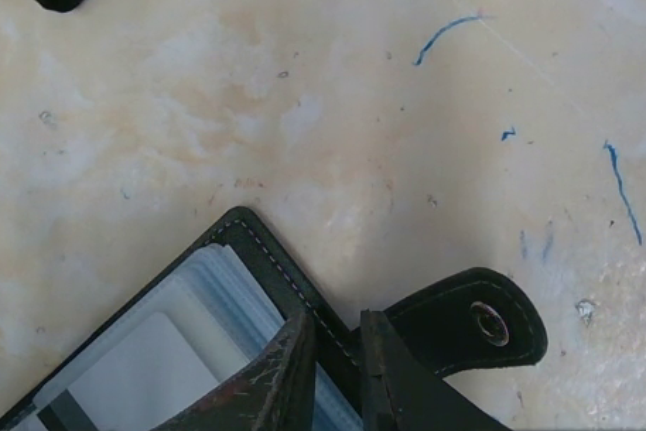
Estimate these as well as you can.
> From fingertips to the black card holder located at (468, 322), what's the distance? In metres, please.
Approximately 0.031 metres.
